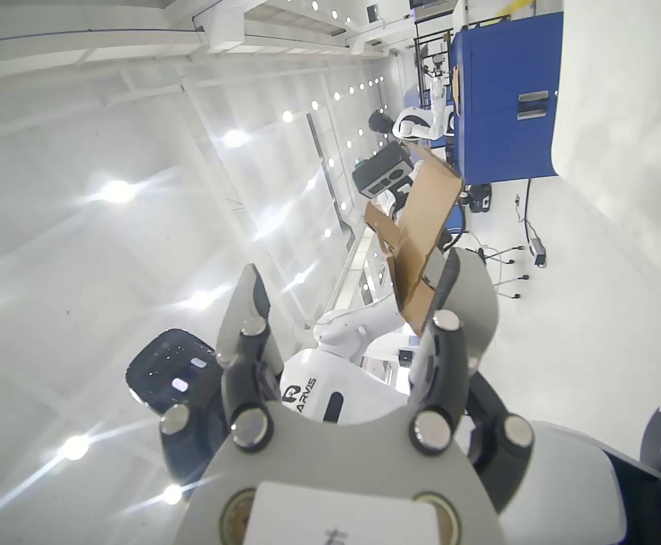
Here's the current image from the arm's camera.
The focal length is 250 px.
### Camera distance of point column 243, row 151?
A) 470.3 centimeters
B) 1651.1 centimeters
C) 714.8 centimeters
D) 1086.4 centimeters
A

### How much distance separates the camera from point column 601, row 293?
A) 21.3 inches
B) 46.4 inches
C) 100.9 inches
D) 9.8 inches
B

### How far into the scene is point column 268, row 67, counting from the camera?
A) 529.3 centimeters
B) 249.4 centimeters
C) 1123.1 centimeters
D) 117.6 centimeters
A

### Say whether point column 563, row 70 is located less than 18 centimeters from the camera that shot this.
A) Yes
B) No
B

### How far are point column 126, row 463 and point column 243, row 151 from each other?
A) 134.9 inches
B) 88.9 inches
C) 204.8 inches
C

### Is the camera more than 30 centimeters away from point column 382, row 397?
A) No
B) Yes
B

